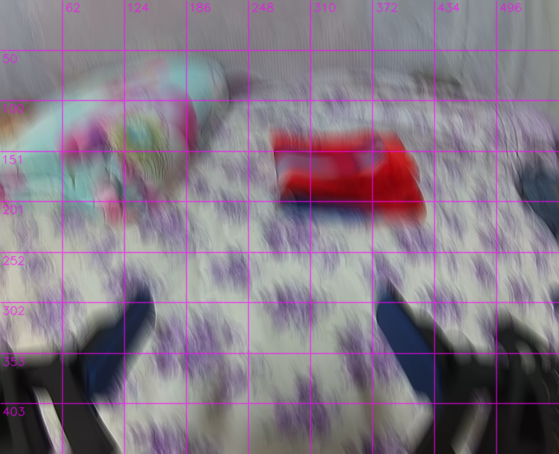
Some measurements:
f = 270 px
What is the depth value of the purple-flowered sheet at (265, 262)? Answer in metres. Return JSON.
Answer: {"result_m": 0.289}
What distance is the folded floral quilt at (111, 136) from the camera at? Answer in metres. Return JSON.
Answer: {"result_m": 0.266}
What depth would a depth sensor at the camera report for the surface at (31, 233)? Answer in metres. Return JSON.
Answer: {"result_m": 0.263}
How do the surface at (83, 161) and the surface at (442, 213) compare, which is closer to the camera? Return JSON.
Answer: {"result": "surface at (83, 161)"}
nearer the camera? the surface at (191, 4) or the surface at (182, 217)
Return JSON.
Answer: {"result": "surface at (182, 217)"}
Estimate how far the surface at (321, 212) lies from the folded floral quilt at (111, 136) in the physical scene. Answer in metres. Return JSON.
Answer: {"result_m": 0.281}
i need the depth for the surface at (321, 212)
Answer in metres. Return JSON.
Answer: {"result_m": 0.351}
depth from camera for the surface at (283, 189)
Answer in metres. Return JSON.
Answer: {"result_m": 0.327}
